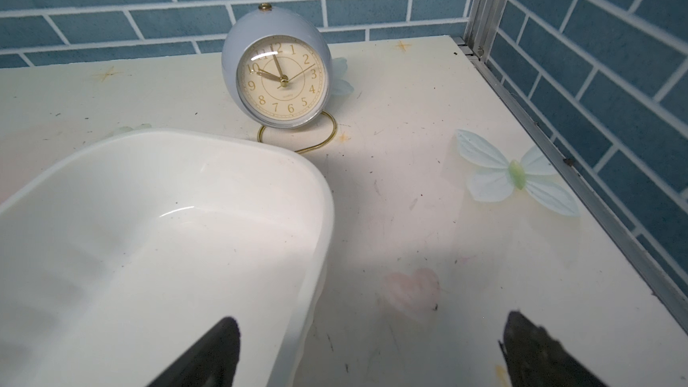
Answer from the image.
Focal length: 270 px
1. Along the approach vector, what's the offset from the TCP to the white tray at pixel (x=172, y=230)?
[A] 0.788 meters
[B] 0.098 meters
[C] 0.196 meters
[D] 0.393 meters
B
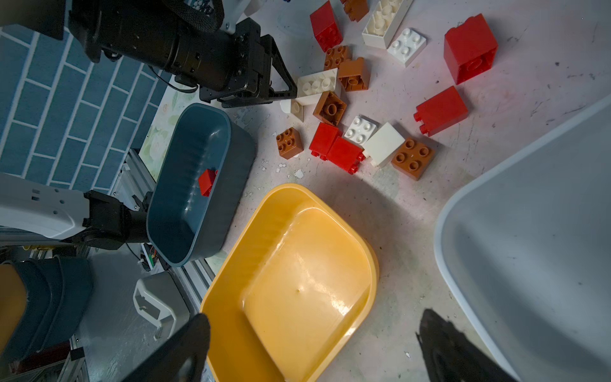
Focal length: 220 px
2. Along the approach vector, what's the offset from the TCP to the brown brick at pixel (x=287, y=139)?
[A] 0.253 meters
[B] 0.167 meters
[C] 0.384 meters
A
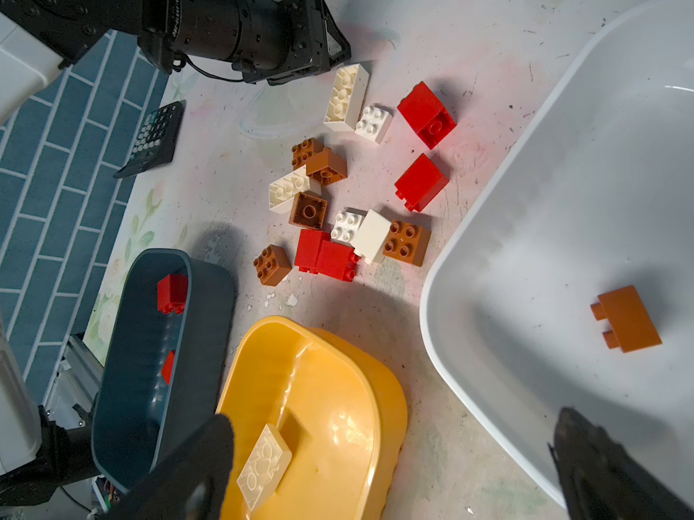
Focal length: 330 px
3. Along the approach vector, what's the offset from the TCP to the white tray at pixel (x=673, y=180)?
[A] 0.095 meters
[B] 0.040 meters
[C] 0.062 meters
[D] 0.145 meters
D
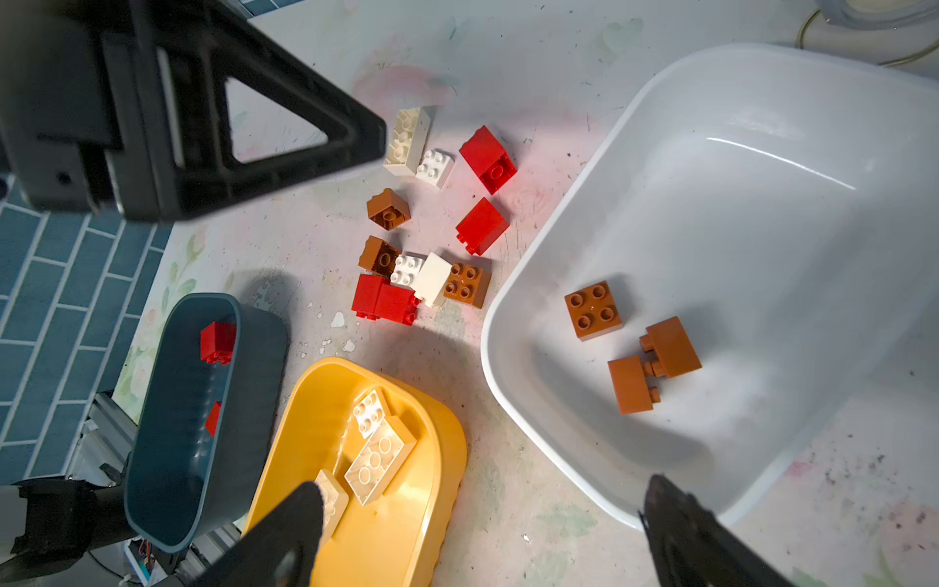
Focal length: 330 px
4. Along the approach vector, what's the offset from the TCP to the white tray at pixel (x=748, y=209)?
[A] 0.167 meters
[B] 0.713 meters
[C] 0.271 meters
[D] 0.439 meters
A
